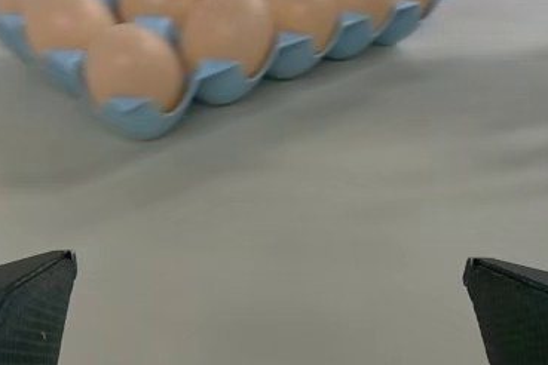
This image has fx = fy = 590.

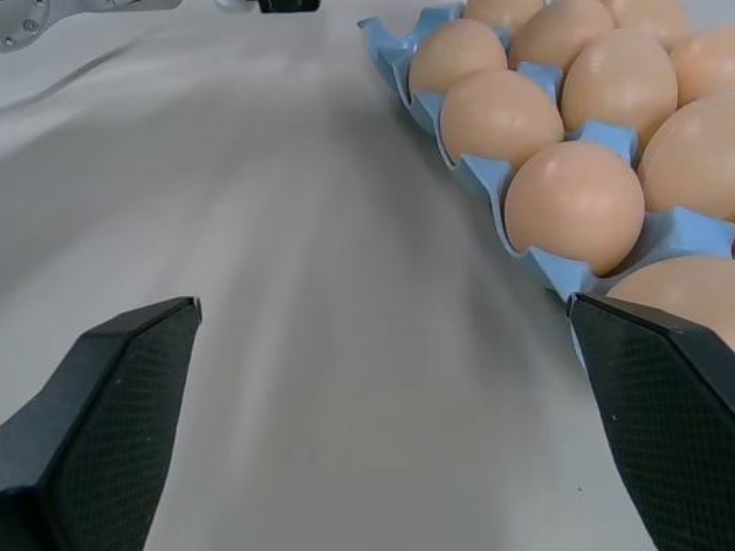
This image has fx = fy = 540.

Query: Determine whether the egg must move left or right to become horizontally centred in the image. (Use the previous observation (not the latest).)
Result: right
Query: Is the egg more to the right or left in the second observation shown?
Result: right
